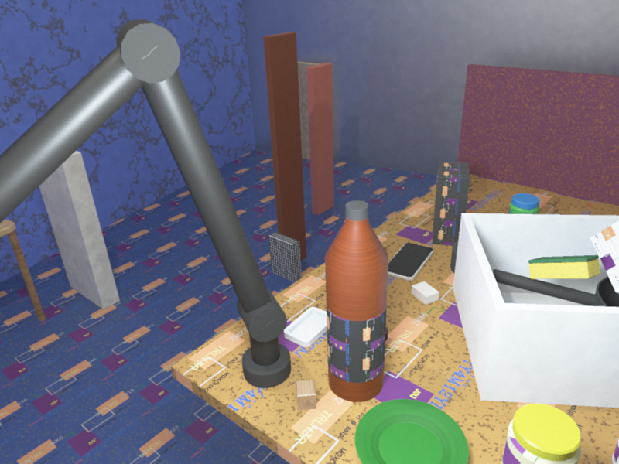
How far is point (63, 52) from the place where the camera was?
247.9 centimetres

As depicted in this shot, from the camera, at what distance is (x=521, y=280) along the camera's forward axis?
32.51 inches

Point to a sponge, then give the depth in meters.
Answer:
(564, 267), 0.787 meters

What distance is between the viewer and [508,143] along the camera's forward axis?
145.1cm

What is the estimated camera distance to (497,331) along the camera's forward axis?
0.692 metres

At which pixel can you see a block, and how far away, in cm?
(306, 394), 73.5 cm

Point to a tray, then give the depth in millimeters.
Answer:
[307, 327], 918 millimeters

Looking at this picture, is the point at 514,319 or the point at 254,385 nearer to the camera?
the point at 514,319

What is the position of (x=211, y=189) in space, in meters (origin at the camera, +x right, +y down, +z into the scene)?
(-0.123, -0.054, 0.625)

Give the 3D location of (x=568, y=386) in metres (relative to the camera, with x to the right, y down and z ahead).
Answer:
(0.377, 0.225, 0.723)

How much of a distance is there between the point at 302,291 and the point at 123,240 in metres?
2.013

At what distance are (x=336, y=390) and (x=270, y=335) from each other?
0.446ft

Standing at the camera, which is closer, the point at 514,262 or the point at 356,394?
the point at 356,394

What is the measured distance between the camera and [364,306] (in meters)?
0.676

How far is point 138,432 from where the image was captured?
159.1 centimetres

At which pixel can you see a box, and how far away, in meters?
(449, 201), 1.121 meters

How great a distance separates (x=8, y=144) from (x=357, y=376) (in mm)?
2264

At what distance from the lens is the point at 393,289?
3.349ft

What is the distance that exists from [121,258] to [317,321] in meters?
1.930

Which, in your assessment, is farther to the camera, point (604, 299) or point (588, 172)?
point (588, 172)

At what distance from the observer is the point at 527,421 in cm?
55.1
